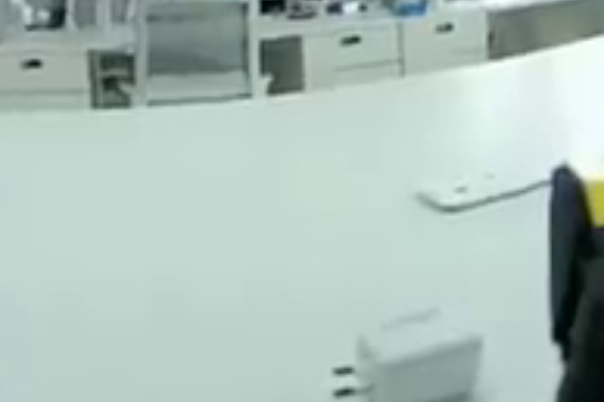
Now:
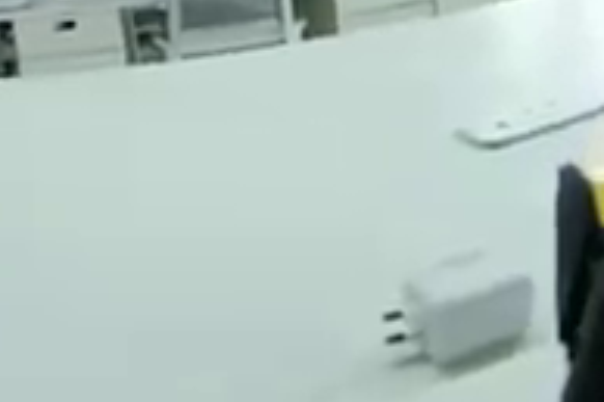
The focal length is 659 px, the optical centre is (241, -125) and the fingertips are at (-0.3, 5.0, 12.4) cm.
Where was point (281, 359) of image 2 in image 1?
out of view
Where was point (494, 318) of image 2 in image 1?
[442, 376]
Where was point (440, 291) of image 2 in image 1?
[392, 348]
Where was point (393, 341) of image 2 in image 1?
[342, 395]
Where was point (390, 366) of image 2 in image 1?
out of view
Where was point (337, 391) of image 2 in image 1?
out of view
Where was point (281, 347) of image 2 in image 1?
[235, 395]
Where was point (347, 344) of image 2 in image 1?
[301, 396]
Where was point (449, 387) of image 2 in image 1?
out of view
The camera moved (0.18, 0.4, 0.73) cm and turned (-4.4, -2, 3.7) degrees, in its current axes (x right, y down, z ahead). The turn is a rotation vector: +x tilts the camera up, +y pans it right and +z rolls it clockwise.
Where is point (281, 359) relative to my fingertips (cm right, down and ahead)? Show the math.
In image 1: out of view, so can't triangulate
Depth by eye ~ 23.7 cm
Right of the camera ~ 1.8 cm
Down from the camera ~ 21.8 cm
From the fingertips = (right, down, depth) - fingertips = (1.8, 21.8, 23.7) - (-0.3, 5.0, 12.4) = (2.1, 16.8, 11.3) cm
If I closed now, would that point be between the fingertips? no
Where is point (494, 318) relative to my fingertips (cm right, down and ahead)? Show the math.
In image 1: (442, 376)
Lens distortion: too large to triangulate
Depth by eye ~ 21.7 cm
Right of the camera ~ 10.7 cm
Down from the camera ~ 18.7 cm
From the fingertips = (right, down, depth) - fingertips = (10.7, 18.7, 21.7) - (-0.3, 5.0, 12.4) = (11.0, 13.7, 9.3) cm
If I closed now, would that point be between the fingertips? no
